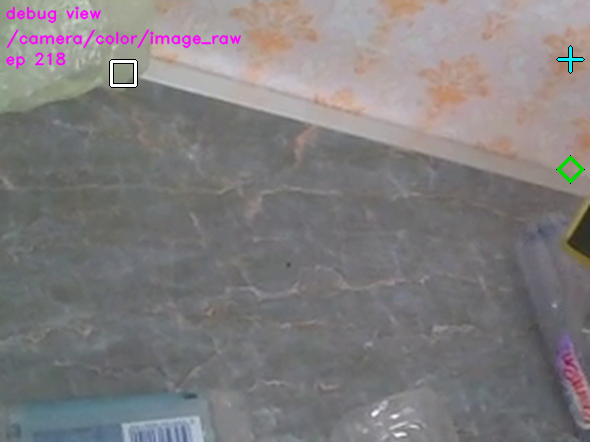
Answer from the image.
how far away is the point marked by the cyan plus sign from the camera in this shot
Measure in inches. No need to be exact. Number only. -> 24
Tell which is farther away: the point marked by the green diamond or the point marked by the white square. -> point marked by the green diamond
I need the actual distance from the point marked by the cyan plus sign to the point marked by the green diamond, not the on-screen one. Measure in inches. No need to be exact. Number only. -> 5
